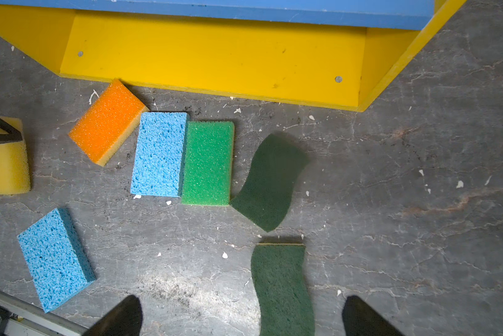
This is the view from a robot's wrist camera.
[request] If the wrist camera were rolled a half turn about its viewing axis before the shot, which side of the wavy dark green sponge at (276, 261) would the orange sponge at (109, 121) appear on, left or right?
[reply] Right.
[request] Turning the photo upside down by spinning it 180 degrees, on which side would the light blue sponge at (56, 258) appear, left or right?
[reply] Right.
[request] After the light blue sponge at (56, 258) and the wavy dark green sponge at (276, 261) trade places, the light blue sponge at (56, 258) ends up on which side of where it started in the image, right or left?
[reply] Right.
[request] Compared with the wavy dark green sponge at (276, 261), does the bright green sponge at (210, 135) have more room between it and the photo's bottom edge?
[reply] Yes.
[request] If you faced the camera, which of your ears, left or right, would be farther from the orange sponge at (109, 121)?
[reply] Left.
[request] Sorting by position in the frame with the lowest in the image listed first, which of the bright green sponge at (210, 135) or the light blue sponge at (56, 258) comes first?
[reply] The light blue sponge.
